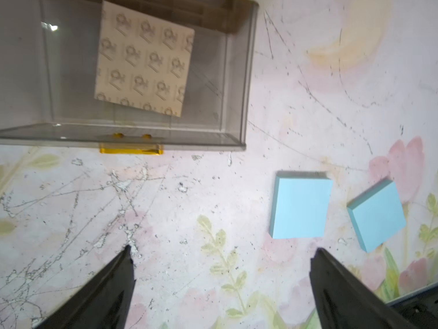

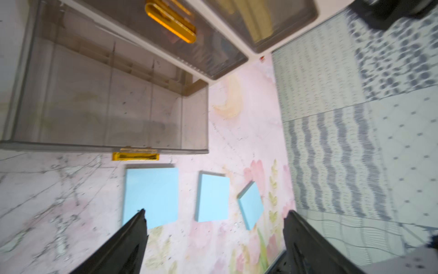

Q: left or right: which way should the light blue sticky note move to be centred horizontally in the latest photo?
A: right
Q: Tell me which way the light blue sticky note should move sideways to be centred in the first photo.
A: left
